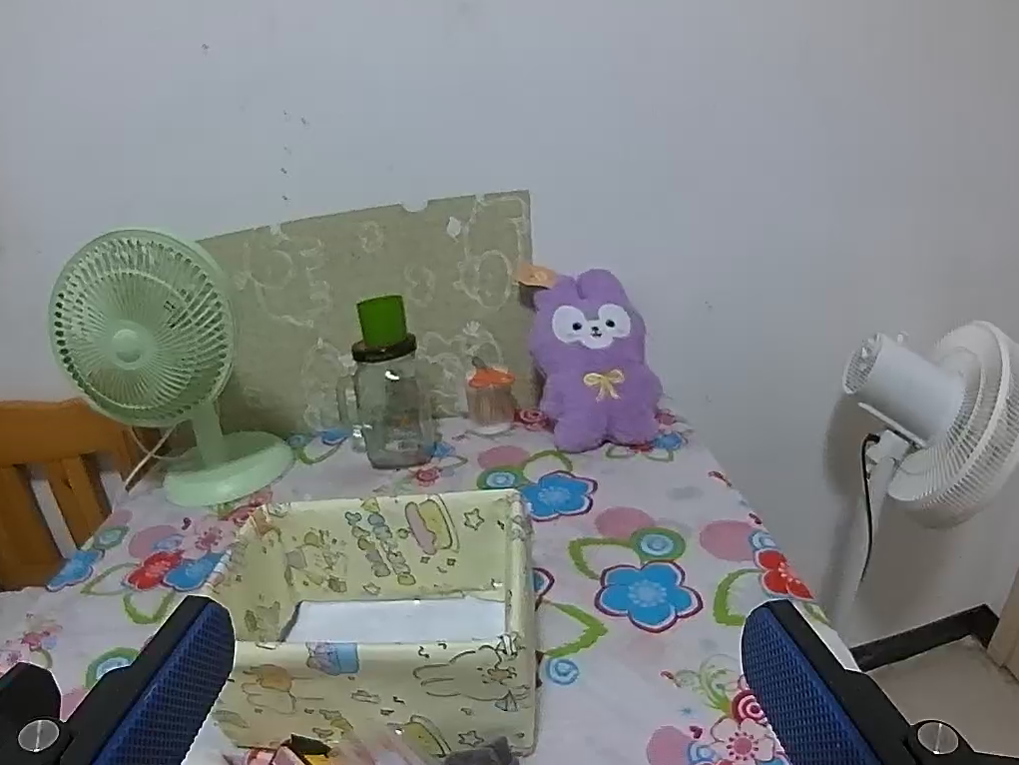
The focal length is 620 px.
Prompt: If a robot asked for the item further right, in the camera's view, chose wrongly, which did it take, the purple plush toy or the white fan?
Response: the purple plush toy

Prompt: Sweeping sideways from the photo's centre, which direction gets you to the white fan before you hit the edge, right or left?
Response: right

